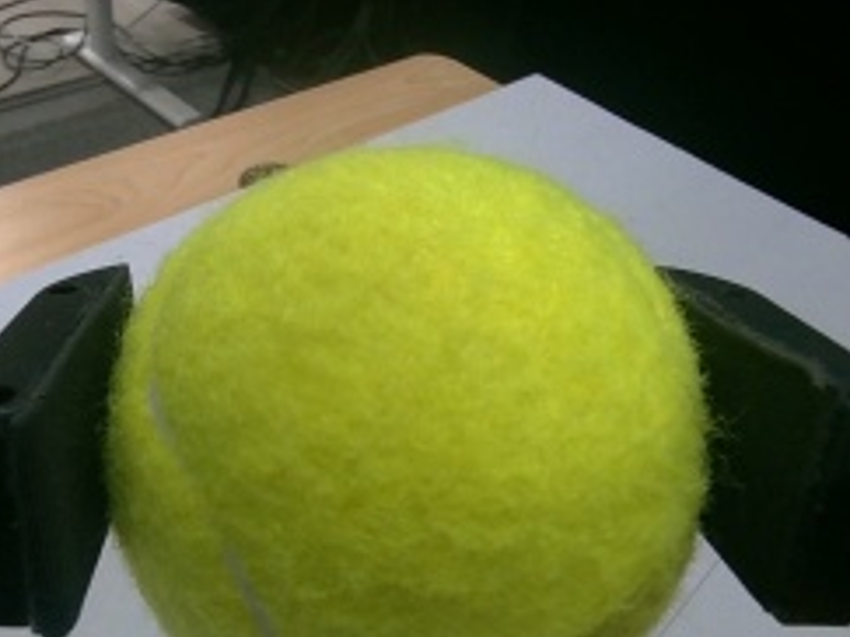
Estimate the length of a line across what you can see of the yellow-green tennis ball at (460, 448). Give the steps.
Real size: about 6.6 cm
Endpoints: (113, 448), (704, 448)
Size in pixels = 704 - 113 = 591 px
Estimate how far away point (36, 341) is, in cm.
8.8
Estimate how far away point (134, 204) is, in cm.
44.1
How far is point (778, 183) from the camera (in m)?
1.110
